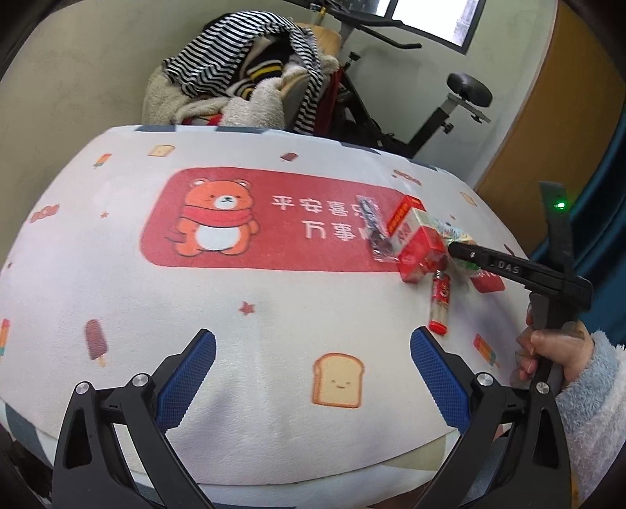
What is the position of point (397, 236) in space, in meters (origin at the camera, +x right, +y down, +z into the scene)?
(0.103, -0.028, 0.274)

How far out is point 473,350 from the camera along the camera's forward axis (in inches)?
8.27

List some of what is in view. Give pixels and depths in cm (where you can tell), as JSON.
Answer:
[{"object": "exercise bike", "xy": [450, 106], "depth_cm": 70.5}, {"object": "table", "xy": [117, 282], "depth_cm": 16.8}, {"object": "clear dark-printed wrapper", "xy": [374, 227]}]

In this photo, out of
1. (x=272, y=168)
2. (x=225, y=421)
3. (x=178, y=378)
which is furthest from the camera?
(x=272, y=168)

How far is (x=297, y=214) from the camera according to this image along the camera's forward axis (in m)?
0.28

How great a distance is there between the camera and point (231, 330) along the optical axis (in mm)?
175

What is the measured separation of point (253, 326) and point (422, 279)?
196 millimetres

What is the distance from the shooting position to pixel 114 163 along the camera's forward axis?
0.27 m

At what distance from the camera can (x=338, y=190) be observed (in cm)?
34.1

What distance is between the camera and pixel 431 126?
800mm

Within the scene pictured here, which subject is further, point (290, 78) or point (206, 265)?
point (290, 78)

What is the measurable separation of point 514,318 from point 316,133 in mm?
913

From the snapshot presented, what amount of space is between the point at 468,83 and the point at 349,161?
0.74m

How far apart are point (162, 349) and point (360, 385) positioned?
0.513ft

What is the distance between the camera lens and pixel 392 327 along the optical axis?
212 millimetres

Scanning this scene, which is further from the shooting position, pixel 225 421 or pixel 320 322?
pixel 320 322

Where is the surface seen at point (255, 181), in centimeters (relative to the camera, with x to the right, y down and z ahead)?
(-7.6, -10.7, 31.0)

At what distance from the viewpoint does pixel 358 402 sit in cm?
16.0
